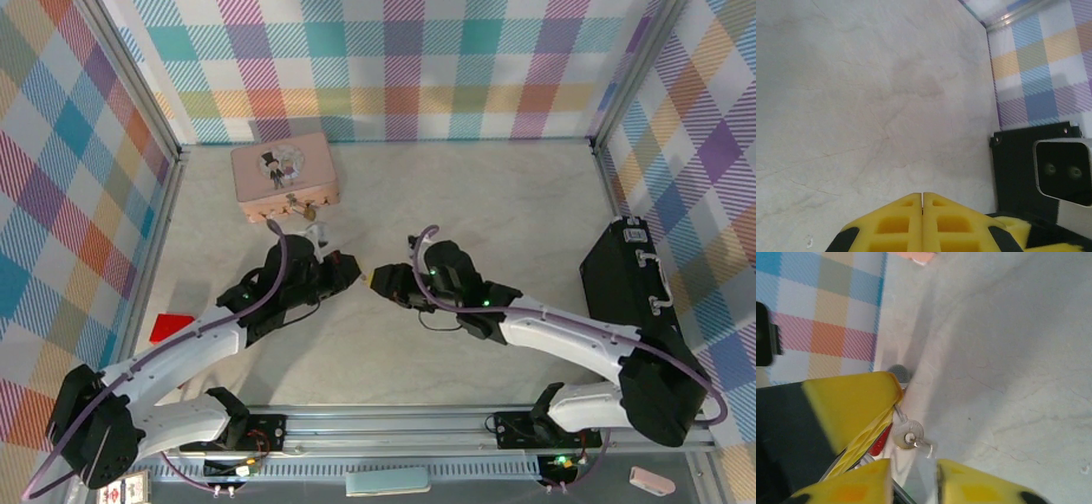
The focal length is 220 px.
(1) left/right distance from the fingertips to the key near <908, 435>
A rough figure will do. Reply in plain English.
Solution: With respect to the gripper tips, the lateral displacement of the key near <908, 435> is 2 mm left.
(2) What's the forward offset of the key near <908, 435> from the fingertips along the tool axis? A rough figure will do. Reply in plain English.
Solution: Only counting the approach direction, the key near <908, 435> is forward of the fingertip plane by 18 mm.
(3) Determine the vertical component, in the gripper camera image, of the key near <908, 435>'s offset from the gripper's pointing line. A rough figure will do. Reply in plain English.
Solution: The up/down offset of the key near <908, 435> from the tool axis, in the gripper's frame, is 4 mm up.
